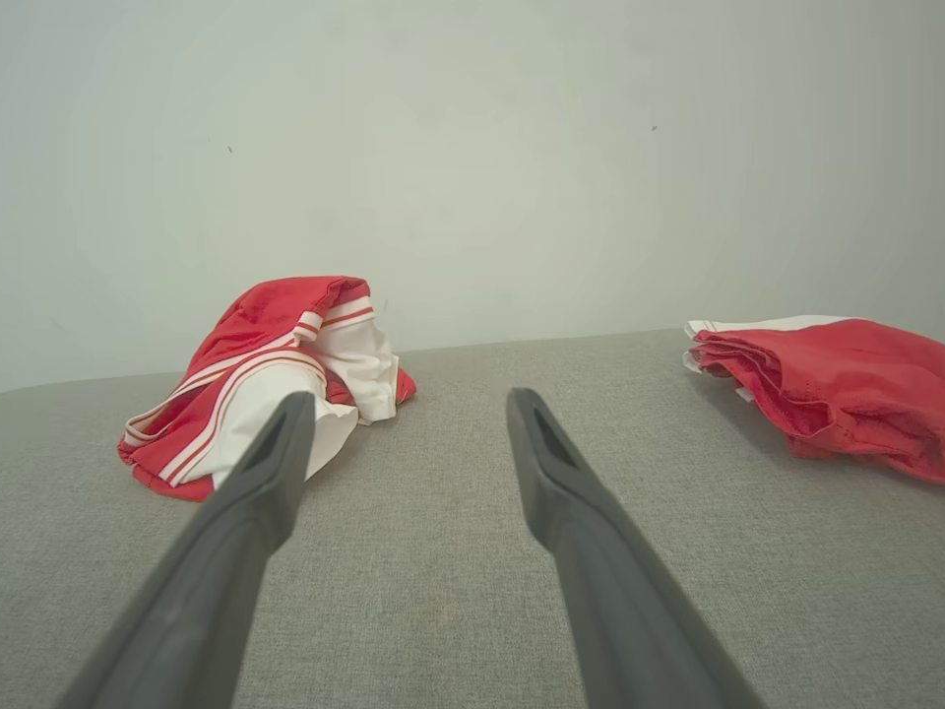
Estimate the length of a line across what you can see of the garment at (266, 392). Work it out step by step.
Real size ≈ 19.5 cm
Endpoints: (141, 482), (374, 315)
Size in the image = sqrt((374 - 141)^2 + (482 - 315)^2) = 287 px
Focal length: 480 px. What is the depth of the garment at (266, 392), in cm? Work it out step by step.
Distance = focal length * real size / size in the image = 480 * 19.5 / 287 = 32.6 cm
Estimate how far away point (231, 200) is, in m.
0.672
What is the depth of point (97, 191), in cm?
68.8
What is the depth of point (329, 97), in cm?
60.3
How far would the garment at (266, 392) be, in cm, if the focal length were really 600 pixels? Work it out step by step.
Distance = focal length * real size / size in the image = 600 * 19.5 / 287 = 40.8 cm
